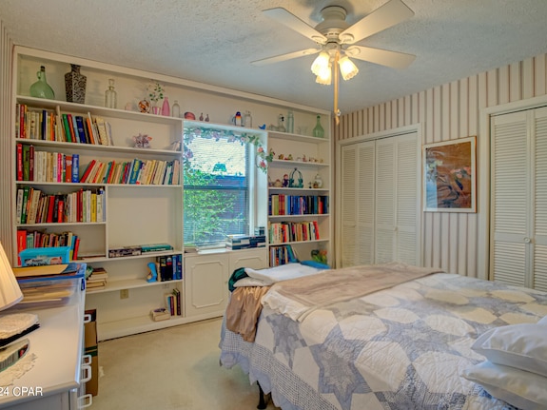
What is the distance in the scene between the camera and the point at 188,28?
2.21 meters

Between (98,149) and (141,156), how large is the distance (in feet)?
1.29

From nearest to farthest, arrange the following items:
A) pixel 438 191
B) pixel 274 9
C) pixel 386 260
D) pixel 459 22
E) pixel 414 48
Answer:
pixel 274 9 → pixel 459 22 → pixel 414 48 → pixel 438 191 → pixel 386 260

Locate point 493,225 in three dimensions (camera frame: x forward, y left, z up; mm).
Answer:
(2896, -2139, -204)

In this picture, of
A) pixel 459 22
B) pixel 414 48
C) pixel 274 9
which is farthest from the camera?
pixel 414 48

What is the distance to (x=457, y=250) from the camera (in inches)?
124

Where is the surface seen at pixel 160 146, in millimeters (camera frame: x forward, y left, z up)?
(3270, 1217, 635)

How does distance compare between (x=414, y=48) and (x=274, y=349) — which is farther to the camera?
(x=414, y=48)

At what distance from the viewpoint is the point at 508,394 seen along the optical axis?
0.87 m

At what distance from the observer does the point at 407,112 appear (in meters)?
3.60

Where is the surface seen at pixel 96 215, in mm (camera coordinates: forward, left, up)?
(2756, 1597, -95)

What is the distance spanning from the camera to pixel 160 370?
2334mm

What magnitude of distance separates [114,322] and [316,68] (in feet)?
9.72

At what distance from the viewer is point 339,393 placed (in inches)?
49.1

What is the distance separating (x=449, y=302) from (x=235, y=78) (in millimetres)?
2733

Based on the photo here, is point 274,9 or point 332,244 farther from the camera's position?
point 332,244

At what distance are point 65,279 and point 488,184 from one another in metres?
3.49

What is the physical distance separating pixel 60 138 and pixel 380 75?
9.87 feet

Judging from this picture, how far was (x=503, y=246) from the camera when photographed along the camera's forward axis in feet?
9.27

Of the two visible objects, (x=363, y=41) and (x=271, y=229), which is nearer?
(x=363, y=41)

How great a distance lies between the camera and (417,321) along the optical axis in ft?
4.71

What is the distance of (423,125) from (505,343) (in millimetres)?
3005

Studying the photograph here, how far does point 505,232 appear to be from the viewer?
2.81m
